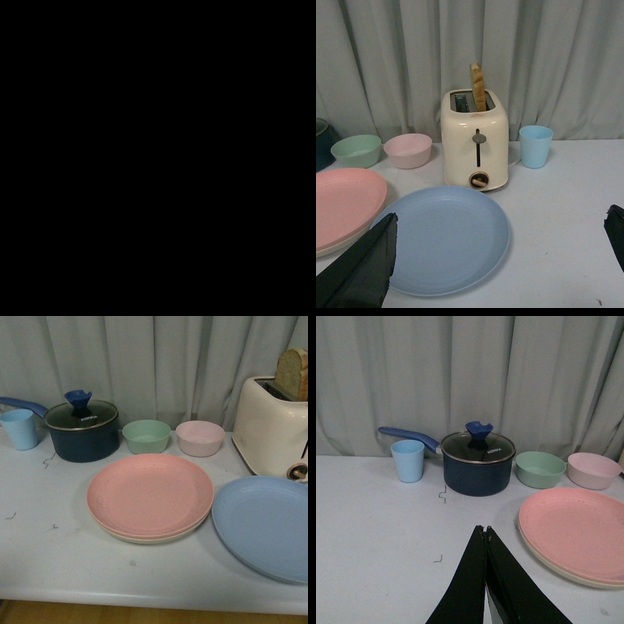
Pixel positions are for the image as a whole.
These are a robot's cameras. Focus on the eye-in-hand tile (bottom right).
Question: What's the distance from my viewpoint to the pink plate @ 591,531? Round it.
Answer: Close to 48 cm.

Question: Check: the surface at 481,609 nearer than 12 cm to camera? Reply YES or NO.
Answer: YES.

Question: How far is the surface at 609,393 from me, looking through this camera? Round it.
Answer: The camera is 61 cm from the surface at 609,393.

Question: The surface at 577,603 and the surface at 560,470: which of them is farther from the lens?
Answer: Probably the surface at 560,470.

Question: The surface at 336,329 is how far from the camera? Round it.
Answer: I'd say 51 cm.

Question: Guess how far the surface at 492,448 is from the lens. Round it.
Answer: Roughly 57 cm.

